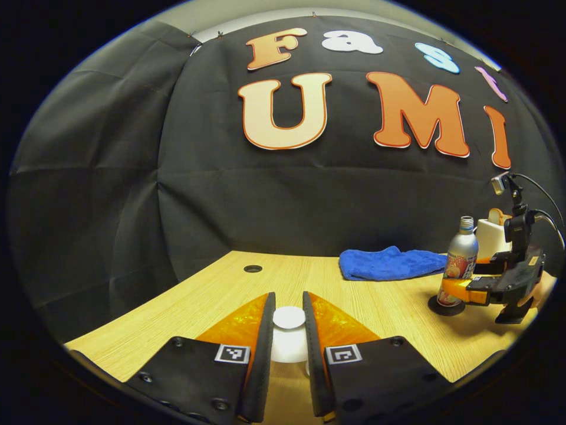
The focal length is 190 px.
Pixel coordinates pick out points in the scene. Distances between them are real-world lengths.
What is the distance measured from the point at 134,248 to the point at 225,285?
1.151 ft

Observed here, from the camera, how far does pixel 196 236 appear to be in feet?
2.10

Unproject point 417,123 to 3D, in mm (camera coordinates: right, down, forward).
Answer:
(401, -309, 399)

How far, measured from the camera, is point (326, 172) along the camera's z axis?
0.53 m

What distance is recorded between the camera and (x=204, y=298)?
34.8 centimetres

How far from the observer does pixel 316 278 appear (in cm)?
46.8

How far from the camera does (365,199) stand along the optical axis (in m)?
0.52

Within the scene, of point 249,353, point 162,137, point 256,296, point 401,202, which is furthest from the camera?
point 162,137

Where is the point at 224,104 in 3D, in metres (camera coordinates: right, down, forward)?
(-0.207, -0.431, 0.538)

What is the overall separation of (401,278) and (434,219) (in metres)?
0.26

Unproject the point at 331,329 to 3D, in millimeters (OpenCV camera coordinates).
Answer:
(27, 76, 86)

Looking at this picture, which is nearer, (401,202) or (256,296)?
(256,296)

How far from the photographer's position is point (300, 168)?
1.788 ft

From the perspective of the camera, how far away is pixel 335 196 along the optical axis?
54.4 centimetres

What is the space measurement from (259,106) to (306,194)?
0.36 meters

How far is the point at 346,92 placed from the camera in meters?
0.45

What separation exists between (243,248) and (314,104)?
1.950 ft

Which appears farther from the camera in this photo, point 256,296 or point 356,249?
point 356,249

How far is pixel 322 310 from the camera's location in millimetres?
110

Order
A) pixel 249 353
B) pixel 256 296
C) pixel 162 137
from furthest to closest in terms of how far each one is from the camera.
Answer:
pixel 162 137, pixel 256 296, pixel 249 353

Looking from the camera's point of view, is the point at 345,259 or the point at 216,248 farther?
the point at 216,248

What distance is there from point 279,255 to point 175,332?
0.46 m

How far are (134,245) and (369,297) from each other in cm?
69.1
